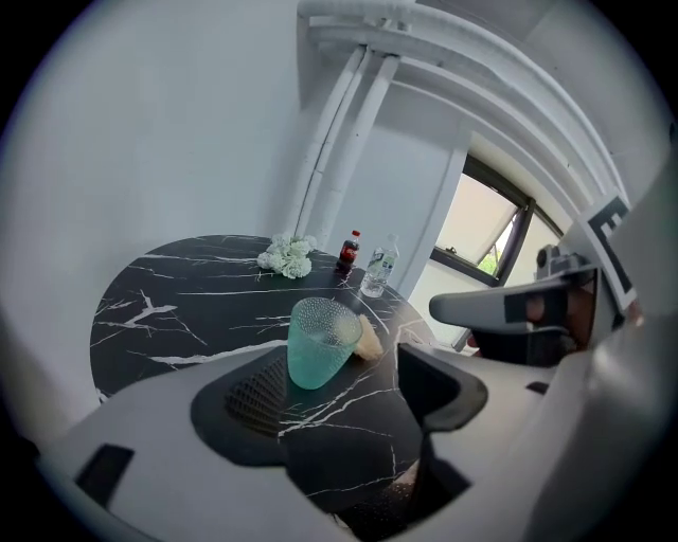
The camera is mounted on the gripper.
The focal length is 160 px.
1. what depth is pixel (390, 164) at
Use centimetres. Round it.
83 cm
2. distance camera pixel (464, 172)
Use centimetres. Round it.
97 cm
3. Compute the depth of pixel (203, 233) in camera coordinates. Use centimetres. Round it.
60 cm
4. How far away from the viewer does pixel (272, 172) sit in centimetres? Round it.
88 cm
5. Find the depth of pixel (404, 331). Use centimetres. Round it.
36 cm
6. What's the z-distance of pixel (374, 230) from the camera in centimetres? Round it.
95 cm
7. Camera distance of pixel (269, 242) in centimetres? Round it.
64 cm
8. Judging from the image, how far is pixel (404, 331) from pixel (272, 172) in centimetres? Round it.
110 cm
